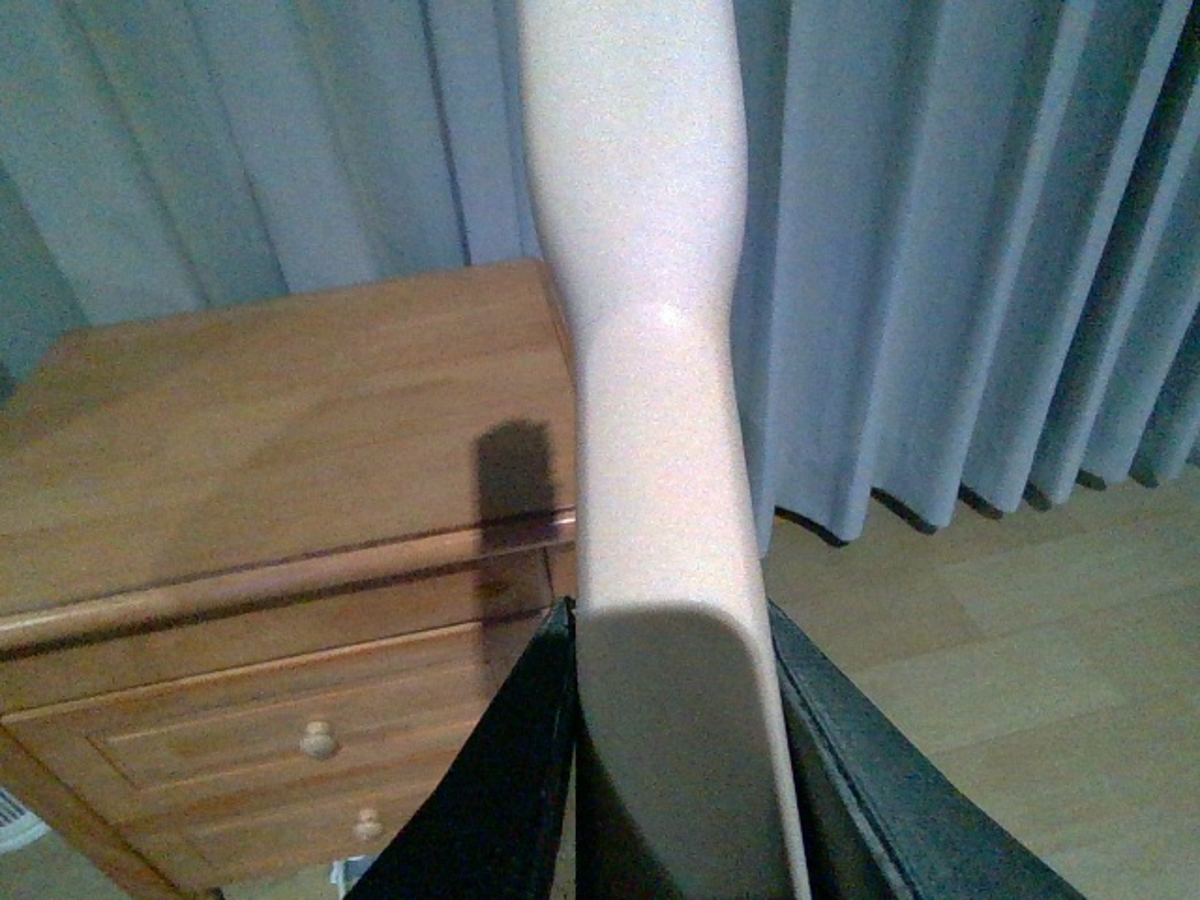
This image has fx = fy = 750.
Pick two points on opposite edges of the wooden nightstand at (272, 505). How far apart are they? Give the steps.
True size ≈ 51.7 cm
Endpoints: (241, 309), (329, 859)
Size in pixels = √((329 - 241)² + (859 - 309)²) = 557 px
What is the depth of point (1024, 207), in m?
0.77
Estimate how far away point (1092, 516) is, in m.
1.16
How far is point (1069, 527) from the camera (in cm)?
114.1
